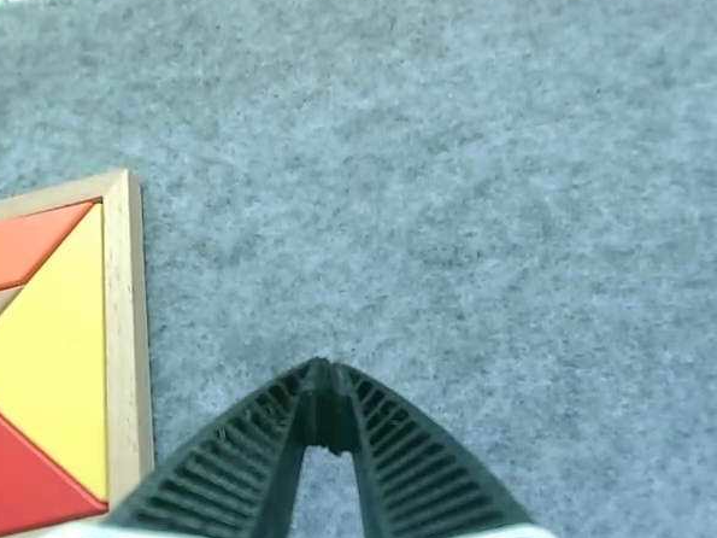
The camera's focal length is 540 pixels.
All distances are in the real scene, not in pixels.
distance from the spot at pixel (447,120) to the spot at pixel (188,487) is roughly 5.6 inches
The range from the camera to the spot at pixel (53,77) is 8.7 inches.
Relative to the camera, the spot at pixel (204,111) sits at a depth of 8.0 inches.
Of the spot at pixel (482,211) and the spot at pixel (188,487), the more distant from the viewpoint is the spot at pixel (482,211).
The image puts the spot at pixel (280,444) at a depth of 3.9 inches.
